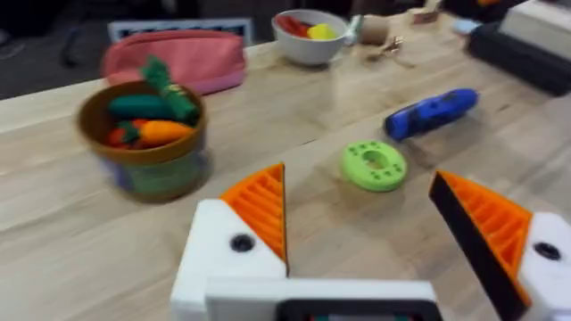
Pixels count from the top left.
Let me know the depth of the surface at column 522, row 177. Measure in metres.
0.488 metres.
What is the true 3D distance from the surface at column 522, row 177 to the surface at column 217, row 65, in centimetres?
Estimated: 51.3 centimetres.
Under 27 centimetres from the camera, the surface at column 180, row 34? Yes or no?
no
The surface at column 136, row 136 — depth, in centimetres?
About 37.7 centimetres.
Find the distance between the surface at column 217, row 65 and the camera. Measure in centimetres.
Estimated at 55.6 centimetres.
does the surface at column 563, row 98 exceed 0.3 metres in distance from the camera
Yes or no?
yes
